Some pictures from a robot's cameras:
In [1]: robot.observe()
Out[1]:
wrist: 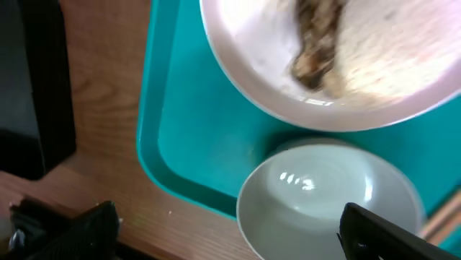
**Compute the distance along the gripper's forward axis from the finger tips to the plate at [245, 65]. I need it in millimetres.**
110

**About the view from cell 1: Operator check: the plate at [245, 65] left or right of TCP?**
right

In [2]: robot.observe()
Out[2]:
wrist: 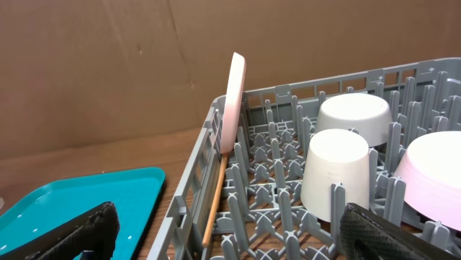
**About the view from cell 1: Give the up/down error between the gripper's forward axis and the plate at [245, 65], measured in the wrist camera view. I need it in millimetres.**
41 up

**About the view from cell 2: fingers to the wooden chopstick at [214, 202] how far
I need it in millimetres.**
229

